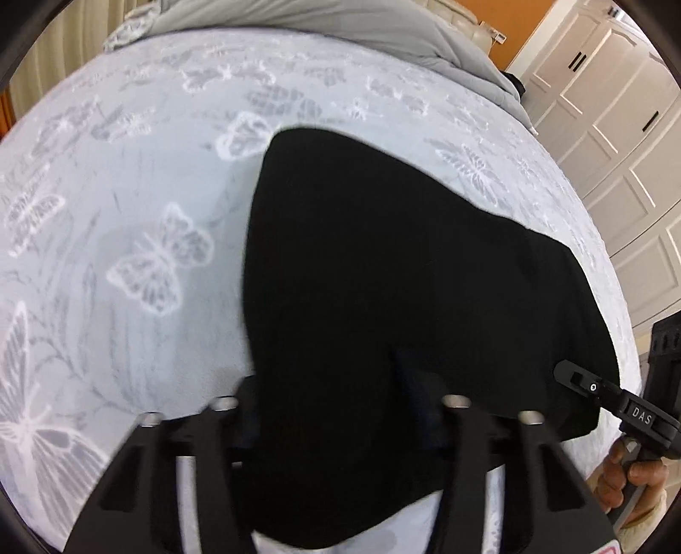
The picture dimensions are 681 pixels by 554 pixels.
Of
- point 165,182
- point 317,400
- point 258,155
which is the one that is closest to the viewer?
point 317,400

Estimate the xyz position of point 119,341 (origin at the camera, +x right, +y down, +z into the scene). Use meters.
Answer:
(-0.125, 0.030, 0.106)

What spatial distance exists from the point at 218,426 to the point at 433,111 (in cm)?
53.2

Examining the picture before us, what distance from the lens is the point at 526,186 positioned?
0.386 meters

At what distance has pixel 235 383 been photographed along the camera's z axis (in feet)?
0.399

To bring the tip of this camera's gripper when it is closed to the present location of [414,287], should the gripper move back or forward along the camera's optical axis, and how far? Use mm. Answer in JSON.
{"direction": "forward", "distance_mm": 22}

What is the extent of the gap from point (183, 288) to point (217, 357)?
0.046 metres

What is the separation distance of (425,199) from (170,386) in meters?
0.207

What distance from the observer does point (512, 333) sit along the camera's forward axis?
170 mm

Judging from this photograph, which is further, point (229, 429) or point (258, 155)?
point (258, 155)

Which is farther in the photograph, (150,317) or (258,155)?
(258,155)

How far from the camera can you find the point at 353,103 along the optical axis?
295mm

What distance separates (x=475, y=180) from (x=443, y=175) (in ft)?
0.212

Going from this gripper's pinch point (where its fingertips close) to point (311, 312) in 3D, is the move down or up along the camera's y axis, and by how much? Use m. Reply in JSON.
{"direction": "up", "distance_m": 0.023}

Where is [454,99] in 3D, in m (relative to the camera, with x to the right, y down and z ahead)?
(0.301, -0.501, 0.527)

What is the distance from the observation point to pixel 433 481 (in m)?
0.105

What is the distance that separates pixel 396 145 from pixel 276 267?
0.745 feet

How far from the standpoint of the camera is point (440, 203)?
0.192 m

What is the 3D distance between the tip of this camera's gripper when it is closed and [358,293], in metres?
0.033

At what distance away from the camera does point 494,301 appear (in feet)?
0.571

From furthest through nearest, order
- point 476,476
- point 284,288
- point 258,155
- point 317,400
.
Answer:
point 258,155 → point 284,288 → point 317,400 → point 476,476

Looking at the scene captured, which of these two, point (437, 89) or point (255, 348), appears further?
point (437, 89)

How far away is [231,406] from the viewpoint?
72 millimetres

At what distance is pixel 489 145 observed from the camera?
41.1 centimetres

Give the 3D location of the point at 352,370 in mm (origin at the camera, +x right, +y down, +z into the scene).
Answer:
(5, 38, 117)

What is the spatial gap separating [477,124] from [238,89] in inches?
20.24

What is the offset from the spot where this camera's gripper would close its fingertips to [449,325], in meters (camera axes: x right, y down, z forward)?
(0.066, -0.011, 0.020)
